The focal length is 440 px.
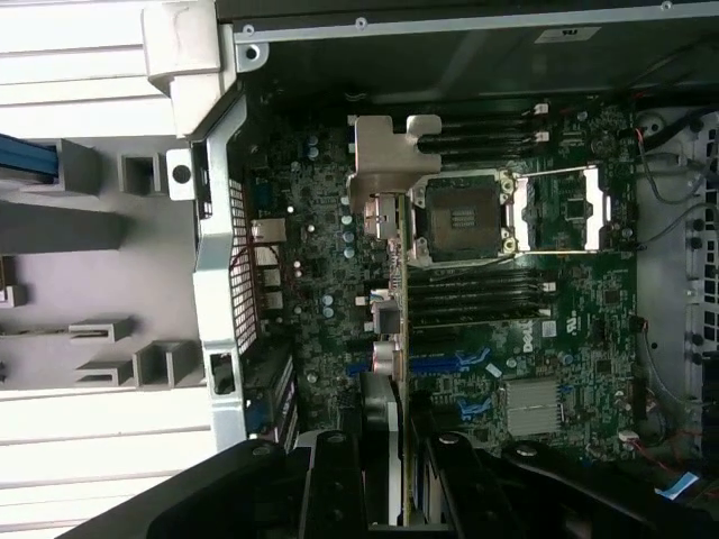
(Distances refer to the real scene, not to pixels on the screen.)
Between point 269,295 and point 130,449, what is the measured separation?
194 mm

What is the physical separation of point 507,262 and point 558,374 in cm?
10.6

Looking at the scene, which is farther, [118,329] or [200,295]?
[118,329]

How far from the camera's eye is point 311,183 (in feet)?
1.138

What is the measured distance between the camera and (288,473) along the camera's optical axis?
101 millimetres

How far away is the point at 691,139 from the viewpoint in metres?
0.371

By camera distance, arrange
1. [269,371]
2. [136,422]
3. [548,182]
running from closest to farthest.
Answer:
[269,371] < [548,182] < [136,422]

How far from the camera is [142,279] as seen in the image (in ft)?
1.201

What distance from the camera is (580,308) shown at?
1.186ft

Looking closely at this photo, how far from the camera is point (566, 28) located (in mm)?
231

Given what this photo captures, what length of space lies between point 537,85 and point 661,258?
0.609 feet

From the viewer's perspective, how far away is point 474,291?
35.5cm

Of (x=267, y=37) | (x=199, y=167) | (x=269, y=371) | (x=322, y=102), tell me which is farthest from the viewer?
(x=322, y=102)

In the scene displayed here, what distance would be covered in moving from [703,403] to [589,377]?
0.077 meters

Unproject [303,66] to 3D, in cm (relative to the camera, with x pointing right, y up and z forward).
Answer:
(-3.0, 11.6, 24.4)

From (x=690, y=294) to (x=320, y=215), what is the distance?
32.4 centimetres

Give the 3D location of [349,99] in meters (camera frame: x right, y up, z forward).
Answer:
(-0.006, 0.130, 0.326)

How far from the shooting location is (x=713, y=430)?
12.63 inches

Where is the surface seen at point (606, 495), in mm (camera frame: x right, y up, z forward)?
(48, -42, 84)

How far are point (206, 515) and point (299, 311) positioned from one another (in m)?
0.262

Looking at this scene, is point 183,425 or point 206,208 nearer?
point 206,208

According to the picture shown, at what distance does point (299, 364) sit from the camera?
0.362 metres

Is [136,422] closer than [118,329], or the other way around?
[118,329]
